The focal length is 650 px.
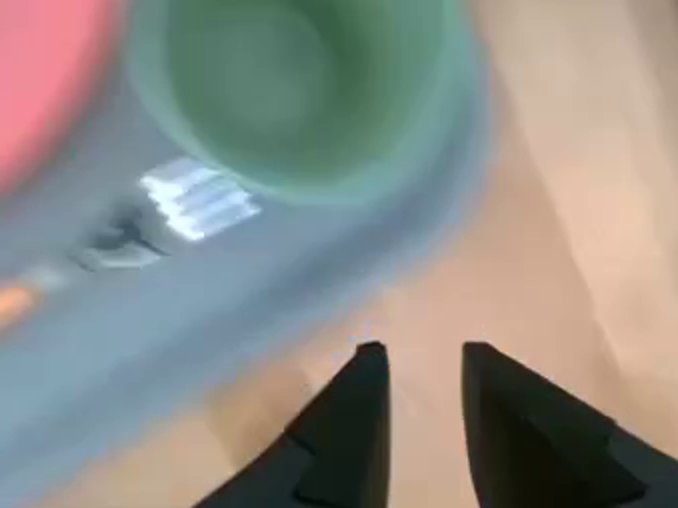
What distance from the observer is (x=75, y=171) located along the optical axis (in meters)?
0.250

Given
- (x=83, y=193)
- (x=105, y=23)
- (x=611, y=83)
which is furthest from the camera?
(x=611, y=83)

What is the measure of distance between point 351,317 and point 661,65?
188mm

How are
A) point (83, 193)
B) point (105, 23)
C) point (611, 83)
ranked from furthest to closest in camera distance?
1. point (611, 83)
2. point (83, 193)
3. point (105, 23)

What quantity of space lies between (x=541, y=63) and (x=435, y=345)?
13.7cm

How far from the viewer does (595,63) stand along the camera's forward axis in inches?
11.54

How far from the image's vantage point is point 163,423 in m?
0.280

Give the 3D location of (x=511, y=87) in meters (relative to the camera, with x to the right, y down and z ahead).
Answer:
(0.077, -0.074, 0.286)

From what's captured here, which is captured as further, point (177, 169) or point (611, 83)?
point (611, 83)

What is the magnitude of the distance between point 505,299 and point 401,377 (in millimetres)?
62

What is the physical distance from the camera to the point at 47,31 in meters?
0.225

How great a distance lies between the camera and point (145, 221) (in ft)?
0.852

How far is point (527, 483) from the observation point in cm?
7.7

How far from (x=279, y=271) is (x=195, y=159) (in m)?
0.057

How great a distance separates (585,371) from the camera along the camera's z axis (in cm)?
32.7

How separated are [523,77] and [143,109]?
0.162m

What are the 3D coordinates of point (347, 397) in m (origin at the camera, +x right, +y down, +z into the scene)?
(0.001, 0.018, 0.082)

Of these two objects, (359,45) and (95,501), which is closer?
(359,45)

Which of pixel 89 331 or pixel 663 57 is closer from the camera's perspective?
pixel 89 331

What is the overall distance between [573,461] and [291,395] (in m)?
0.235

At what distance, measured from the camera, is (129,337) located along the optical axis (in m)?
0.268

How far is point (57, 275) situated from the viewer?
0.840ft

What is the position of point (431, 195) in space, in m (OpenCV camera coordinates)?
(0.039, -0.025, 0.271)
